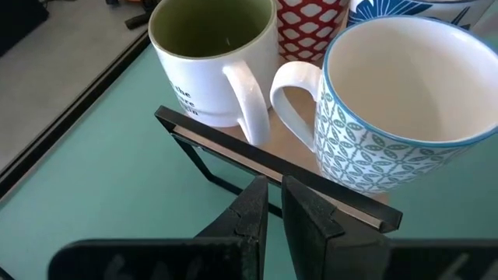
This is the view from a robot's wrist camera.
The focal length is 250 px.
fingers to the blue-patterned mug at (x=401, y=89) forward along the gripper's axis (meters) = 0.063
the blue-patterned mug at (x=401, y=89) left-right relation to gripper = right
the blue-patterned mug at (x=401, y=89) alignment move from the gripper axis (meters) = right 0.084 and up 0.033
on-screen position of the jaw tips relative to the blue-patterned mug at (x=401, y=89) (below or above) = below
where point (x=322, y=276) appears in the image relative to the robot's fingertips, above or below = below
